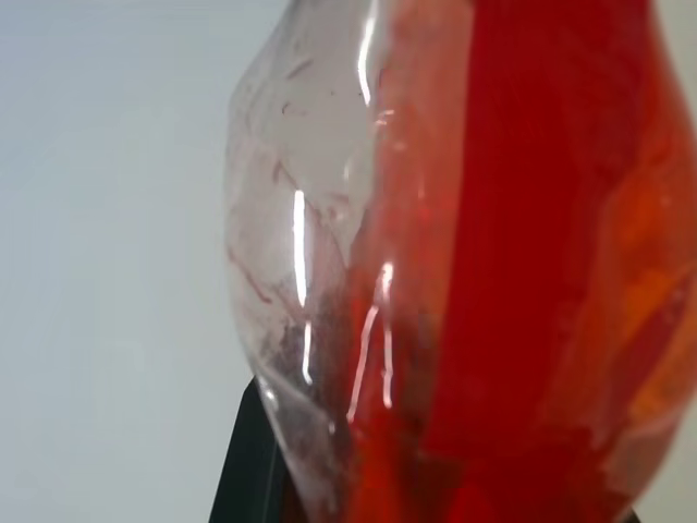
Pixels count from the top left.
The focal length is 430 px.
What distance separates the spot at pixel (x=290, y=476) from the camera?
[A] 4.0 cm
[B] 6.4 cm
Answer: B
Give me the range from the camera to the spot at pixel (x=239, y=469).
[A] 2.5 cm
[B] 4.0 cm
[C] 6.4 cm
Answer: C
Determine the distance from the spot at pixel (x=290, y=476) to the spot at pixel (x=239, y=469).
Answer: 0.8 cm
